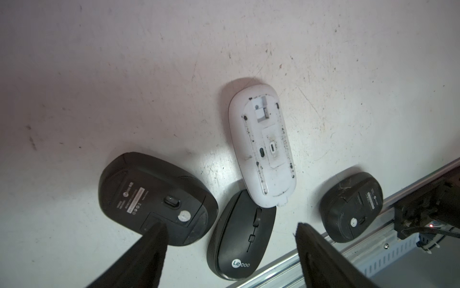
1. The white mouse at (257,127) is the goal: which vertical direction on screen gets the black mouse at (241,234) there?
Up.
2. Are the parallel jaws to the right of the black mouse at (241,234)? Return a boolean.
False
3. Looking at this photo, which direction (right or left) should the gripper shift to avoid the white mouse at (257,127)?
Left.
